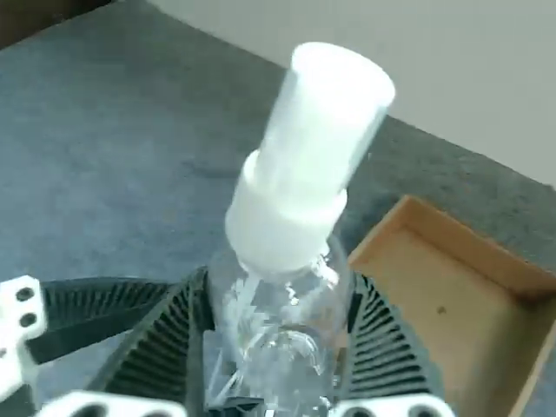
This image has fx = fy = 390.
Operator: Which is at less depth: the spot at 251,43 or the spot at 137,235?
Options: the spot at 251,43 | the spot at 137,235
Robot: the spot at 137,235
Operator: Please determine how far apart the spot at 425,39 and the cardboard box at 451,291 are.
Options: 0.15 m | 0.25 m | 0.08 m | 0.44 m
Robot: 0.25 m
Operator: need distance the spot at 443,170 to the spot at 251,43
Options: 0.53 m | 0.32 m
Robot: 0.32 m
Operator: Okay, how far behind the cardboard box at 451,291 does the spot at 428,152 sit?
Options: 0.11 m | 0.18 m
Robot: 0.11 m
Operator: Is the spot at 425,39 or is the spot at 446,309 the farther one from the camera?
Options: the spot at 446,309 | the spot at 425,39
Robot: the spot at 425,39
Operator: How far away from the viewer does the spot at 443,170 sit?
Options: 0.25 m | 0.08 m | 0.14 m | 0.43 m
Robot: 0.43 m
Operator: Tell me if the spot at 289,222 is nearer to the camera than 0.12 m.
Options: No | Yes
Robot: Yes
